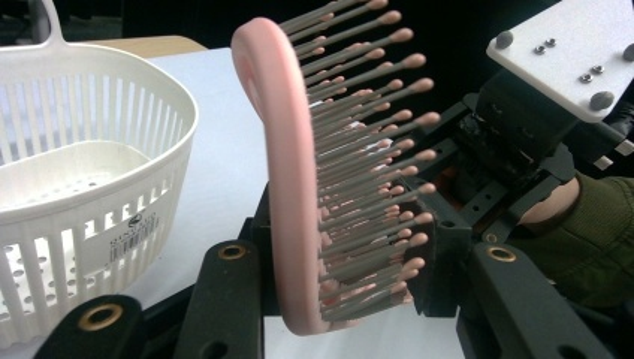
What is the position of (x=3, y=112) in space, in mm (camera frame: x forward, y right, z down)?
(182, -177, -38)

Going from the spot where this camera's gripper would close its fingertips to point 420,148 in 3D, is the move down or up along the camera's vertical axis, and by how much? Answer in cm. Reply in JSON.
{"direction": "up", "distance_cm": 2.6}

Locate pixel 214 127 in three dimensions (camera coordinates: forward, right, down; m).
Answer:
(0.369, -0.117, -0.059)

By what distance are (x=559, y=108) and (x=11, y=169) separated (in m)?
0.300

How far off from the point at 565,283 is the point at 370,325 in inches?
5.81

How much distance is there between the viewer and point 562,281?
238 mm

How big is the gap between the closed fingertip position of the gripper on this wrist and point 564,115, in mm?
102

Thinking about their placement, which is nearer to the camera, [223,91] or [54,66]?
[54,66]

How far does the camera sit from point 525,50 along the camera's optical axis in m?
0.138

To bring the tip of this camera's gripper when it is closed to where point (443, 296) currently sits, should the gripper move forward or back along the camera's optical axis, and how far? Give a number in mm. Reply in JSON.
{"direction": "back", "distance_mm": 35}

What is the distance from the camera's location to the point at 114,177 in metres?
0.255

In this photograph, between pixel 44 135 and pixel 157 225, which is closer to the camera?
pixel 157 225

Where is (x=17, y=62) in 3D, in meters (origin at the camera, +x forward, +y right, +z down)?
(0.175, -0.163, -0.064)

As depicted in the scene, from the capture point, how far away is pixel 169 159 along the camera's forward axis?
156 millimetres

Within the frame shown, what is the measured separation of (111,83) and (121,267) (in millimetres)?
127

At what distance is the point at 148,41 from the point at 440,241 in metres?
0.591

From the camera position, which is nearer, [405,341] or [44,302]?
[44,302]

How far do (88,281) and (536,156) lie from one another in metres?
0.229

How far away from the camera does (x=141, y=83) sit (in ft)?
0.721

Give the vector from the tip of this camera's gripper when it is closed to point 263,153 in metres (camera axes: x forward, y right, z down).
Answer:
(0.254, -0.070, -0.037)

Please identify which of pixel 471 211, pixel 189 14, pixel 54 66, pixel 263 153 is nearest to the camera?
pixel 471 211

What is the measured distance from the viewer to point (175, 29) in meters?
1.433

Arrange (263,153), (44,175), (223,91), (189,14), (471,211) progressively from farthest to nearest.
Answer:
(189,14)
(223,91)
(263,153)
(44,175)
(471,211)

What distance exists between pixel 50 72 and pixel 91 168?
7.7 centimetres

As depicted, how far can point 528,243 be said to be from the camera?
9.49 inches

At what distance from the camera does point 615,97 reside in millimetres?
121

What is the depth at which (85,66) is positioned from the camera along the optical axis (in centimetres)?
20.6
